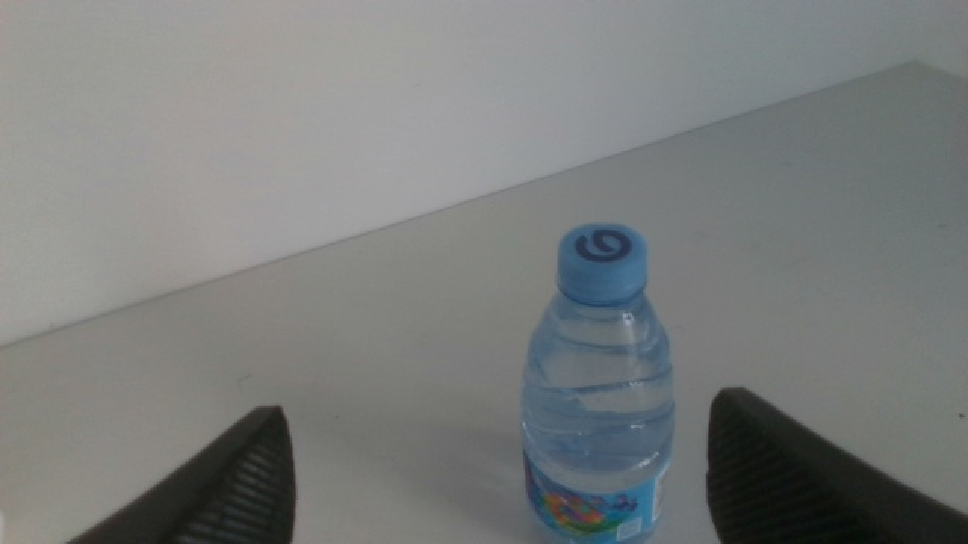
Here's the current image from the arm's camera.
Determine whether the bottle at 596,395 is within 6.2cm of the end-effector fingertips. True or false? false
